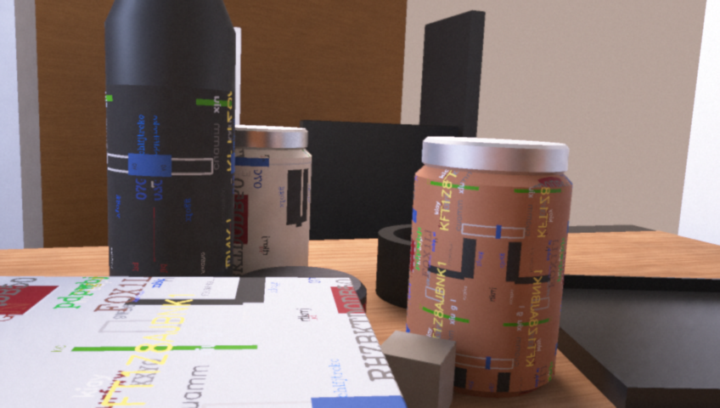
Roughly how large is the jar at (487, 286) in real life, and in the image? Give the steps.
Physical size ≈ 12.7 cm
Endpoints: (481, 396), (496, 140)
Apparent size = √((496 − 481)² + (396 − 140)²) = 256 px
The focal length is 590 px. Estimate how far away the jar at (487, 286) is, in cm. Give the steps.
Depth = focal length × physical size ÷ apparent size = 590 × 12.7 ÷ 256 = 29.3 cm
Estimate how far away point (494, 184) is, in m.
0.28
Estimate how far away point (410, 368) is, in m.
0.26
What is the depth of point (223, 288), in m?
0.25
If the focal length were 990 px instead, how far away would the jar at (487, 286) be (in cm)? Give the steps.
Depth = focal length × physical size ÷ apparent size = 990 × 12.7 ÷ 256 = 49.1 cm
